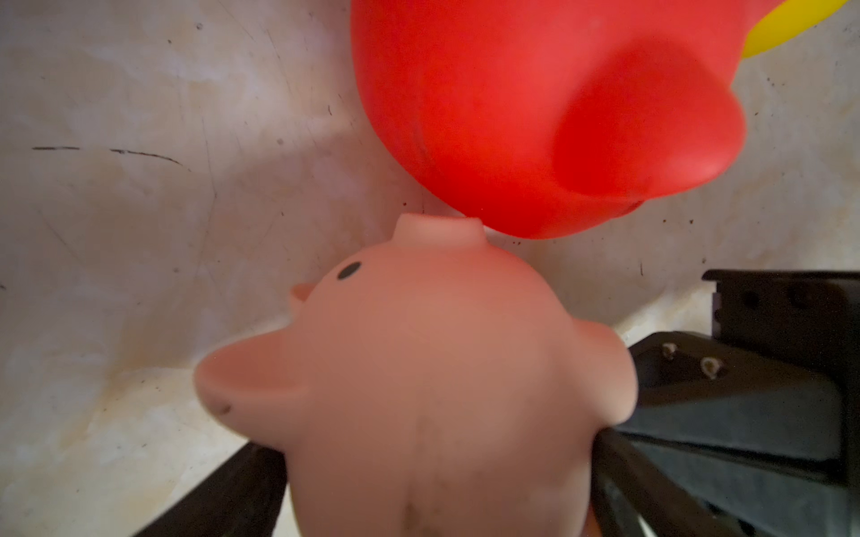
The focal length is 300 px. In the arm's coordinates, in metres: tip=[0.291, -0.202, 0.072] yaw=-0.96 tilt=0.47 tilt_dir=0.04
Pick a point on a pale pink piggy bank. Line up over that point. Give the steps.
Pale pink piggy bank: pixel (434, 394)
Spot straight below the gripper: (434, 436)
Gap right in the picture ≈ -0.007 m
Gap up in the picture ≈ 0.027 m
Picture right, in the arm's axes = (cos(yaw), sin(yaw)) = (cos(-0.96), sin(-0.96)) = (0.574, -0.819)
Picture up, in the arm's axes = (-sin(yaw), cos(yaw)) = (0.819, 0.574)
Move = gap right × picture right + gap up × picture up = -0.007 × (0.574, -0.819) + 0.027 × (0.819, 0.574) = (0.018, 0.021) m
New position = tip + move = (0.291, -0.202) + (0.018, 0.021) = (0.309, -0.181) m
Distance to move = √(0.018² + 0.021²) = 0.028 m
Lined up to begin with (within 0.02 m)? 0.028 ≥ 0.02, so no
